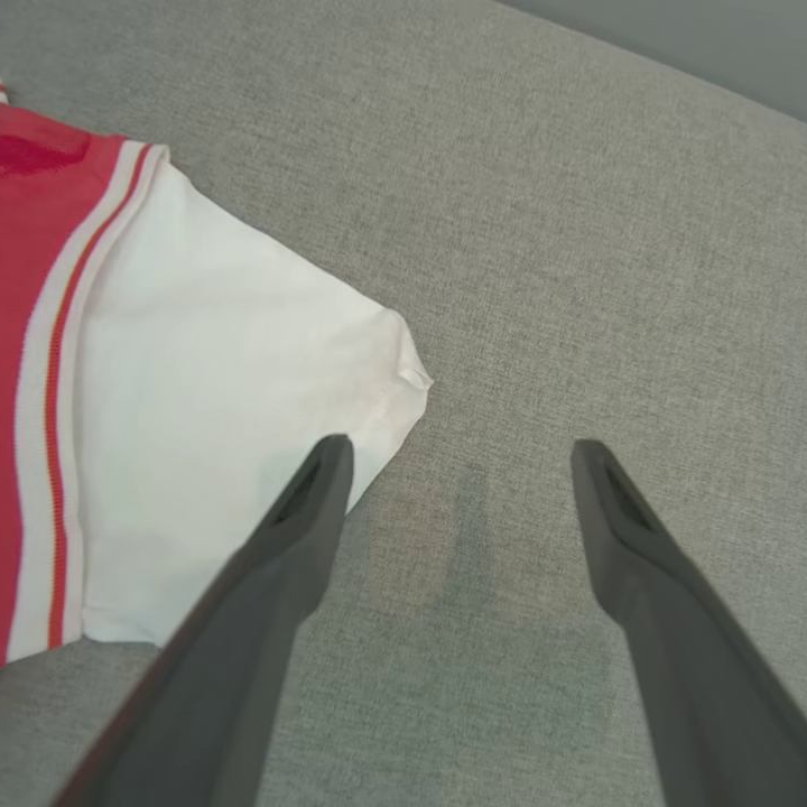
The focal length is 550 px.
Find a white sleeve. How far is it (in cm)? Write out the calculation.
Position in the image: (244, 360)
Endpoints: (83, 608), (308, 263)
Size in the image = sqrt((308 - 83)^2 + (608 - 263)^2) = 412 px
Physical size: about 13.1 cm
Depth = focal length * physical size / size in the image = 550 * 13.1 / 412 = 17.5 cm
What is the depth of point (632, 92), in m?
0.239
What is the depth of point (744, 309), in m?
0.223
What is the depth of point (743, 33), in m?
0.371
